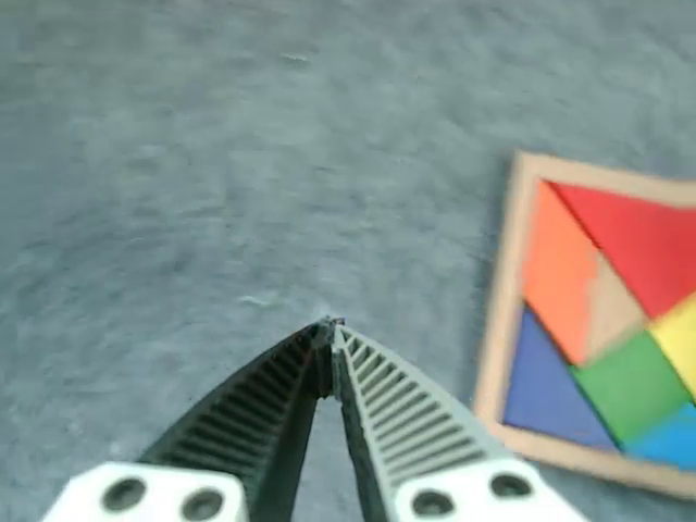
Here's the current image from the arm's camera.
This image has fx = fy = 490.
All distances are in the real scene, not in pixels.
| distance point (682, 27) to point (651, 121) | 4.6cm |
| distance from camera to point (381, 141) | 21.8cm |
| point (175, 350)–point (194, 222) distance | 5.7cm |
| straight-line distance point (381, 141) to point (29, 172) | 15.8cm |
